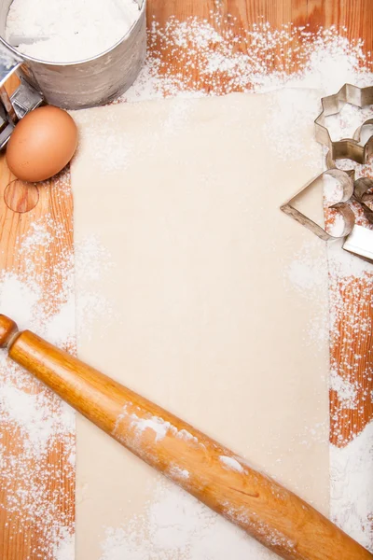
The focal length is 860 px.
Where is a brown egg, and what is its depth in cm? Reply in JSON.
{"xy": [41, 144], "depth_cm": 59.9}
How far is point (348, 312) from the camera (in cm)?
63.5
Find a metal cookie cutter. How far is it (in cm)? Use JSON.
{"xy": [337, 206], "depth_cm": 64.0}
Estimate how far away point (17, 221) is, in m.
0.644
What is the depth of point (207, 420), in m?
0.613
